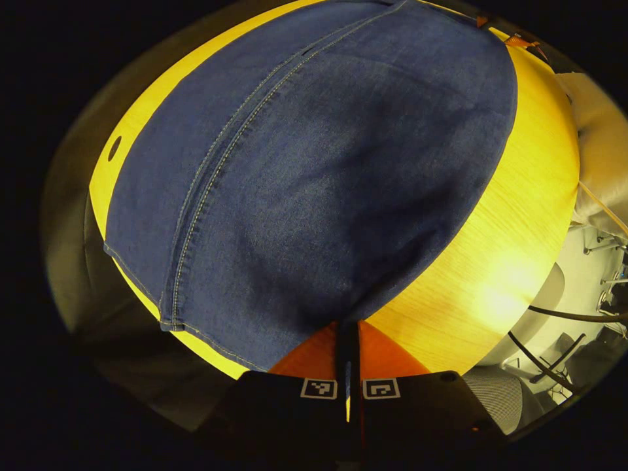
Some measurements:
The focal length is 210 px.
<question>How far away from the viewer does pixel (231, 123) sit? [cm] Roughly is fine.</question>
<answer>~15 cm.</answer>
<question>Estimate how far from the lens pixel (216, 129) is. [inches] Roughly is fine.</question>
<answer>~6 in.</answer>
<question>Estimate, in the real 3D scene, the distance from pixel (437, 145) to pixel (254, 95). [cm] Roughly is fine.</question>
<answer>~16 cm.</answer>
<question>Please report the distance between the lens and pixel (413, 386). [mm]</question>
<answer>~51 mm.</answer>
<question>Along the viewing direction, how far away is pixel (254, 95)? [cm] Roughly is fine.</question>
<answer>~14 cm.</answer>
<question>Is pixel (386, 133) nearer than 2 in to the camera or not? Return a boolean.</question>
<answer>False</answer>
